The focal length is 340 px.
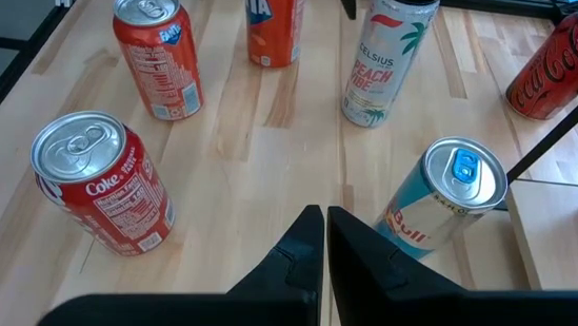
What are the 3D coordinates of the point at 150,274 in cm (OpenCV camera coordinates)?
(-11.7, 9.4, 28.9)

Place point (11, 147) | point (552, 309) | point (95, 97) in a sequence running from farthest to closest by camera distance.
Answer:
point (95, 97), point (11, 147), point (552, 309)

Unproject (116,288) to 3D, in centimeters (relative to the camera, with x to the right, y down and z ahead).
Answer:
(-14.2, 10.3, 28.2)

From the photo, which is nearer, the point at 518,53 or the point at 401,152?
the point at 401,152

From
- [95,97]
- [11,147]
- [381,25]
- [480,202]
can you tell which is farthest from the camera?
[95,97]

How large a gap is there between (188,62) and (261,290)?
1.013 feet

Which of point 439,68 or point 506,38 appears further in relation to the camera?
point 506,38

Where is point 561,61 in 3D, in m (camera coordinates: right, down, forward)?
(0.290, -0.107, 0.350)

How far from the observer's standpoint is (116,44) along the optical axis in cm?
44.6

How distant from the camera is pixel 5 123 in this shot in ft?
1.203

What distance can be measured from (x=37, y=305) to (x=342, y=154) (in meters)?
0.300

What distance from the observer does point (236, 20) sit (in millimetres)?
488

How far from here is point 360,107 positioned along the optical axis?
36.8 cm

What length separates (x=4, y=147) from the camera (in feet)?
1.150

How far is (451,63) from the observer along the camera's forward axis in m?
0.466

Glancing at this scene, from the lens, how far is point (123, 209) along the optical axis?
230mm

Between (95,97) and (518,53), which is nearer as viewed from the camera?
(95,97)

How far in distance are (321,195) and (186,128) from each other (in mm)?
164

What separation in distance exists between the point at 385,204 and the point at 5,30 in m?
2.321

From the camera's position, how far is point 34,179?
0.332m

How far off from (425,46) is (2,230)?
531 millimetres

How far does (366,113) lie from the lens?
37.2cm

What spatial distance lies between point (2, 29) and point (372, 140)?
2287 mm
